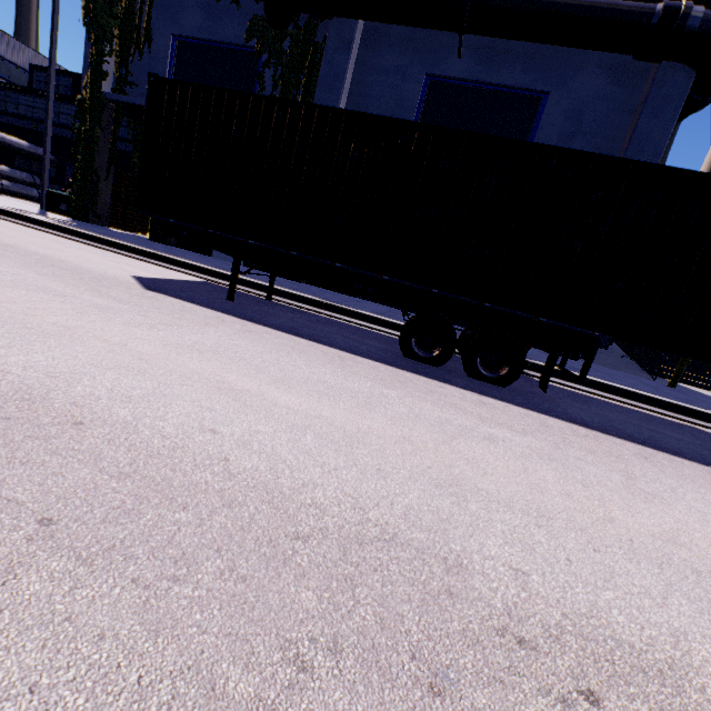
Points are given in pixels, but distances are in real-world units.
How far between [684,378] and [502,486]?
754 inches

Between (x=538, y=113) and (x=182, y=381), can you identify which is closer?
(x=182, y=381)

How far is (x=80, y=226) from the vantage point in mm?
12367

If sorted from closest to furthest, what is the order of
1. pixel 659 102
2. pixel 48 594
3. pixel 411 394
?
pixel 48 594, pixel 411 394, pixel 659 102

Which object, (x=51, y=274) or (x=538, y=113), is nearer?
(x=51, y=274)

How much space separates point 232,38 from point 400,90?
6718 mm

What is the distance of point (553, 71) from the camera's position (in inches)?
433

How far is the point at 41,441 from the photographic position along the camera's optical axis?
1.67m

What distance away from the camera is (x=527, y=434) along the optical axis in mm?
3678

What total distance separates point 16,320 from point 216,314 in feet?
8.12

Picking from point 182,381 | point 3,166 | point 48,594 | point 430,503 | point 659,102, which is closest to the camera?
point 48,594

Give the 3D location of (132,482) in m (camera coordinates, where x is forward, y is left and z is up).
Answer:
(1.57, 0.98, -0.56)

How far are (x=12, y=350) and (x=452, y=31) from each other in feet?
44.4

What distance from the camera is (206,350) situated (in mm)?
3615

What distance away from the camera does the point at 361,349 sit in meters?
5.73

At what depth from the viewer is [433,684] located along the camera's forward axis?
108 cm

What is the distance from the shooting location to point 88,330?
3.29m

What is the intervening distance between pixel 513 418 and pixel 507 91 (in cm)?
1216

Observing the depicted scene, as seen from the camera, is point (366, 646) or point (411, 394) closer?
point (366, 646)

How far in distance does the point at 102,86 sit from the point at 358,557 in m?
20.0

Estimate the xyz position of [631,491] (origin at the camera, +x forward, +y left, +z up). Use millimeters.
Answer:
(2943, -2286, -1127)

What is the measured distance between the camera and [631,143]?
10422 millimetres

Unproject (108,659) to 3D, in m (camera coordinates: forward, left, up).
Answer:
(0.93, 0.65, -0.80)
